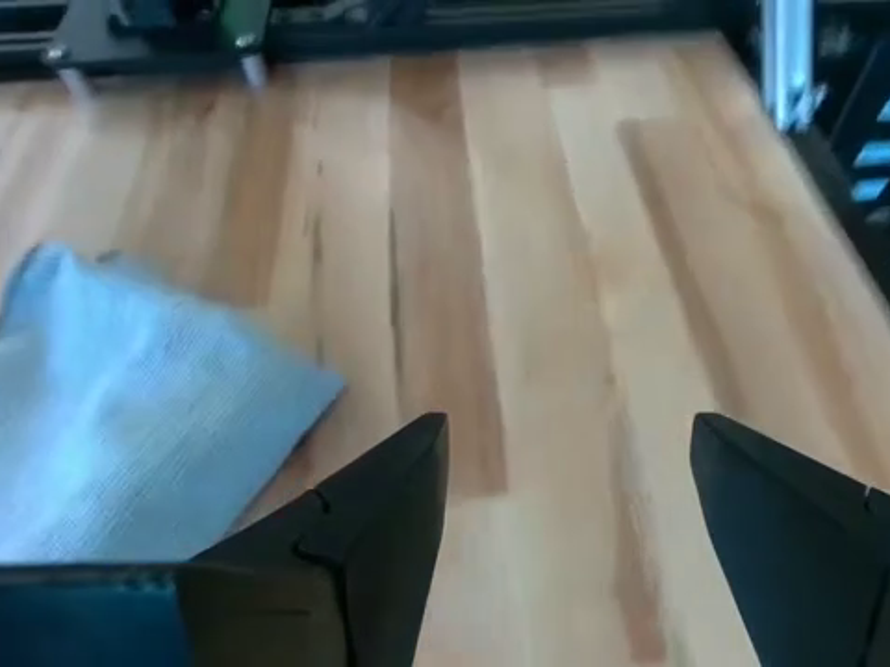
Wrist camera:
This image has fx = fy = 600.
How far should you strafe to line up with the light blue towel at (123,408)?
It comes to 16.1 centimeters left.
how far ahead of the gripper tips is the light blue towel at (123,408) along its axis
Around 10.3 centimeters to go.
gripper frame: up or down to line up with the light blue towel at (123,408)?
The gripper should go down.
